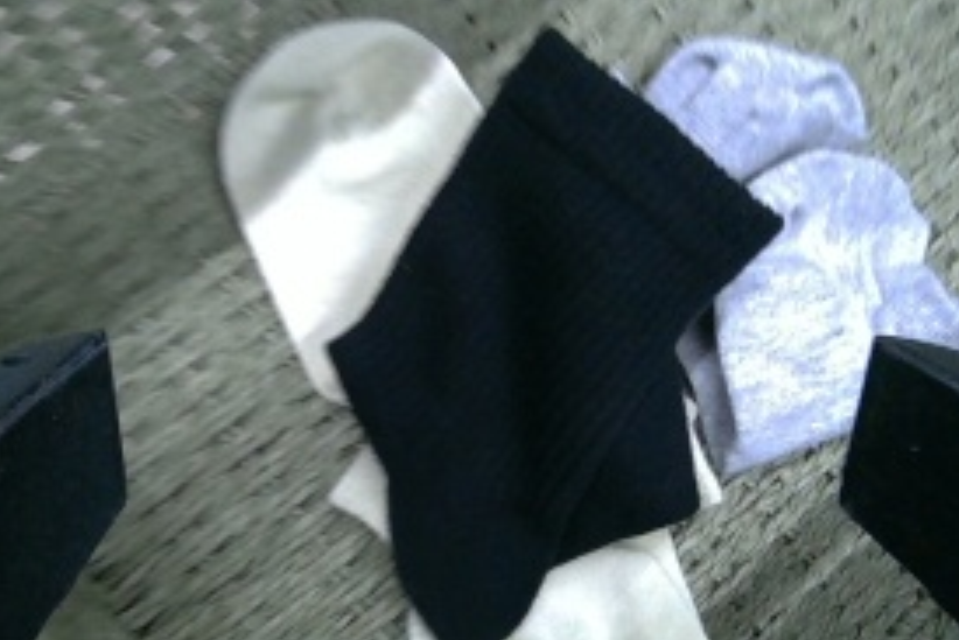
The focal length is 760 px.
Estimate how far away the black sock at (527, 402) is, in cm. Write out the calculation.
Actual span ≈ 12.5 cm
Edge pixels: (406, 586), (694, 152)
Span in pixels = √((694 − 406)² + (586 − 152)²) = 521 px
Distance from the camera = focal length × actual span ÷ span in pixels = 760 × 12.5 ÷ 521 = 18.2 cm
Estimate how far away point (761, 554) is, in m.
0.217
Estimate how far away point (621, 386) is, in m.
0.172
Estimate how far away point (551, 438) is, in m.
0.180
